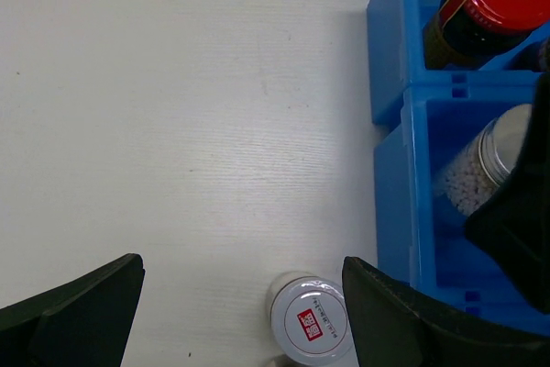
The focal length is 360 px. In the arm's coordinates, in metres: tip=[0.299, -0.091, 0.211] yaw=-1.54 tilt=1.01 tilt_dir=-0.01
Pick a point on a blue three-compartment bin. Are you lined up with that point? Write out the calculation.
Blue three-compartment bin: pixel (434, 110)
Going straight down, the gripper lands at: (237, 267)
Offset right in the image ≈ 0.146 m
Offset up in the image ≈ 0.115 m
Image right, in the arm's axes = (cos(yaw), sin(yaw)) = (cos(-1.54), sin(-1.54)) = (0.031, -1.000)
Image up, in the arm's axes = (-sin(yaw), cos(yaw)) = (1.000, 0.031)
Move = offset right × image right + offset up × image up = 0.146 × (0.031, -1.000) + 0.115 × (1.000, 0.031) = (0.120, -0.142) m
Goal = tip + move = (0.299, -0.091) + (0.120, -0.142) = (0.419, -0.233) m
Length of the move = √(0.120² + (-0.142)²) = 0.186 m
Lined up (within 0.02 m)? 0.186 ≥ 0.02, so no
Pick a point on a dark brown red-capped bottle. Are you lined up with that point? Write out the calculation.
Dark brown red-capped bottle: pixel (468, 31)
Going straight down, the gripper lands at: (237, 267)
Offset right in the image ≈ 0.159 m
Offset up in the image ≈ 0.160 m
Image right, in the arm's axes = (cos(yaw), sin(yaw)) = (cos(-1.54), sin(-1.54)) = (0.031, -1.000)
Image up, in the arm's axes = (-sin(yaw), cos(yaw)) = (1.000, 0.031)
Move = offset right × image right + offset up × image up = 0.159 × (0.031, -1.000) + 0.160 × (1.000, 0.031) = (0.165, -0.154) m
Goal = tip + move = (0.299, -0.091) + (0.165, -0.154) = (0.464, -0.245) m
Length of the move = √(0.165² + (-0.154)²) = 0.226 m
Lined up (within 0.02 m)? 0.226 ≥ 0.02, so no
